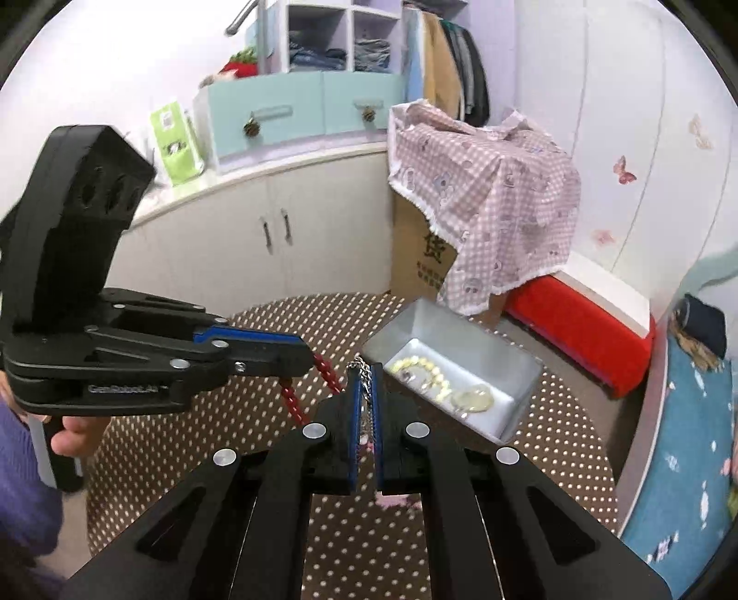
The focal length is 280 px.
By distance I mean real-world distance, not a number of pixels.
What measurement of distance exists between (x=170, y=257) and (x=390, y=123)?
86.1cm

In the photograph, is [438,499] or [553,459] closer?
[438,499]

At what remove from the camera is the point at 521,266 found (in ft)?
3.148

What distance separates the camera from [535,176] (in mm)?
740

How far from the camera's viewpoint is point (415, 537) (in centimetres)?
17.2

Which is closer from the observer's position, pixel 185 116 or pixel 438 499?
pixel 438 499

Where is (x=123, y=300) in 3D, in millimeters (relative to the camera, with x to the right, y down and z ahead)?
(-129, -4, 113)

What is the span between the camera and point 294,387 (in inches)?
11.30

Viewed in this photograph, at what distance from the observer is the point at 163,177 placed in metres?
0.727

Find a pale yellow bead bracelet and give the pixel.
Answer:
[432,379]

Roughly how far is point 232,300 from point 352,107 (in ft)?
2.634

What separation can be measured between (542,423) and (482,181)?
2.197 ft

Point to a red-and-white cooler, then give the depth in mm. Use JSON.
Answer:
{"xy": [581, 318], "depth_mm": 960}

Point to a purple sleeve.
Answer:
(27,466)

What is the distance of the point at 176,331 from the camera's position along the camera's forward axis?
0.131m

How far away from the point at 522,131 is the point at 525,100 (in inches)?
8.43

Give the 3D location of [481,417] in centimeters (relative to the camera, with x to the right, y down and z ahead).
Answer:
(11.6, 10.7, 24.9)

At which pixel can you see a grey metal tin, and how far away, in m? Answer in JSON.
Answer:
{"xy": [521, 364], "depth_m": 0.233}

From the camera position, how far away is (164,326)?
4.98 inches

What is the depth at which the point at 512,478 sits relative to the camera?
0.181 feet

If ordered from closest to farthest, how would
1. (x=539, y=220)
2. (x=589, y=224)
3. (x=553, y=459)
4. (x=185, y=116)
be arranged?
1. (x=553, y=459)
2. (x=185, y=116)
3. (x=539, y=220)
4. (x=589, y=224)
